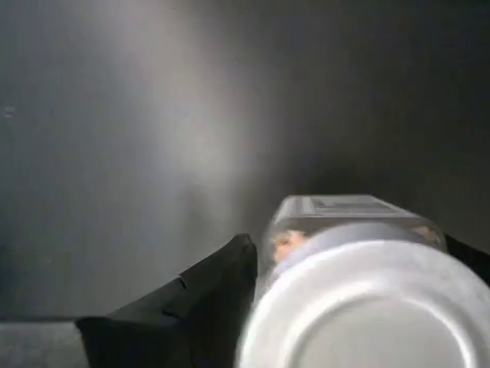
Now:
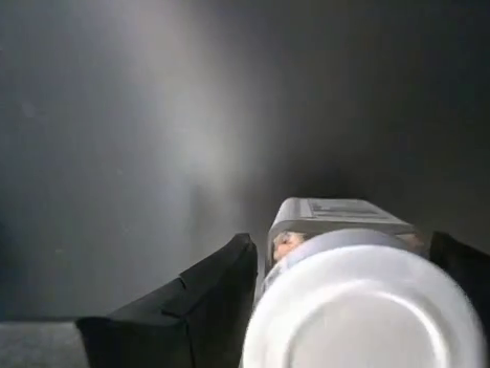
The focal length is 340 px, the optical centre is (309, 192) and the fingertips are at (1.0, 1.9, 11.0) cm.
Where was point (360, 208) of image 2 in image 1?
[367, 203]
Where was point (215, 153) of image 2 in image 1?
[211, 155]
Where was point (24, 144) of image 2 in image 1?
[11, 146]
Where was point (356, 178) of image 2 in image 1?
[359, 176]
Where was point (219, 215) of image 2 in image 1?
[215, 218]
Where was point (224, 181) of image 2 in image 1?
[221, 184]
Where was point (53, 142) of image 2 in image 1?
[42, 144]
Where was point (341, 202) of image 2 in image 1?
[347, 198]
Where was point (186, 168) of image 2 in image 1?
[181, 170]
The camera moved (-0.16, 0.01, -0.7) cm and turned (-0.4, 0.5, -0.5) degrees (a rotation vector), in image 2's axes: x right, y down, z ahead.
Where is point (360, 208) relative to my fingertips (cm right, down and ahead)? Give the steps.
Same point in image 1: (367, 203)
Lens distortion: small
Without the rotation = (367, 203) rotated by (0.4, -0.5, 0.5) degrees = (364, 201)
Parallax in y = 201 − 208 = -7 px, too small to triangulate
Depth by eye ≈ 13.8 cm
Right of the camera = (x − centre x) × depth / focal length = (360 − 309) × 13.8 / 340 = 2.1 cm
Down from the camera = (y − centre y) × depth / focal length = (208 − 192) × 13.8 / 340 = 0.6 cm
From the fingertips = (right, down, depth) − fingertips = (2.1, 0.6, 13.8) − (1.0, 1.9, 11.0) = (1.1, -1.3, 2.8) cm
Between the fingers? no
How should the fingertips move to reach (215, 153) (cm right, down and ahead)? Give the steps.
Same point in image 1: (211, 155)
Lens distortion: small
Without the rotation = (211, 155) rotated by (0.4, -0.5, 0.5) degrees = (208, 152)
Parallax in x = 208 − 215 = -7 px, too small to triangulate
Depth by eye ≈ 16.8 cm
Right of the camera = (x − centre x) × depth / focal length = (215 − 309) × 16.8 / 340 = -4.6 cm
Down from the camera = (y − centre y) × depth / focal length = (153 − 192) × 16.8 / 340 = -1.9 cm
From the fingertips = (right, down, depth) − fingertips = (-4.6, -1.9, 16.8) − (1.0, 1.9, 11.0) = (-5.6, -3.8, 5.8) cm
Between the fingers? no
